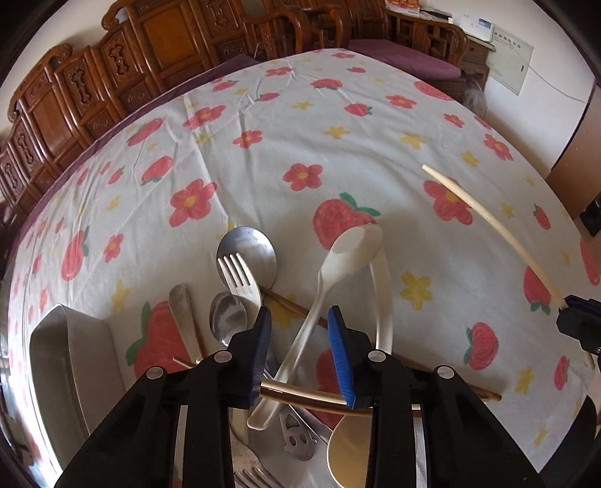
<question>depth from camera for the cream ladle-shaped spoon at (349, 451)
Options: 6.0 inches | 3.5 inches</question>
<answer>3.5 inches</answer>
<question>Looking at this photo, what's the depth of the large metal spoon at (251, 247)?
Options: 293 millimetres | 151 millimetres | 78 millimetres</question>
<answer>151 millimetres</answer>
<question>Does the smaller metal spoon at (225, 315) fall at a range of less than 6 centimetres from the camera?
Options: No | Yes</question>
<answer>No</answer>
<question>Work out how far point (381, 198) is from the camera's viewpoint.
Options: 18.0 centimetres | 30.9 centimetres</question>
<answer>18.0 centimetres</answer>
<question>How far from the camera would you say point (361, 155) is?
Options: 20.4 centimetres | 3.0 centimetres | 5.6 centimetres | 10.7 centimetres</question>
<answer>20.4 centimetres</answer>
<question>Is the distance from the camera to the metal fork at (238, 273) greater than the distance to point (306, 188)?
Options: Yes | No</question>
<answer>No</answer>
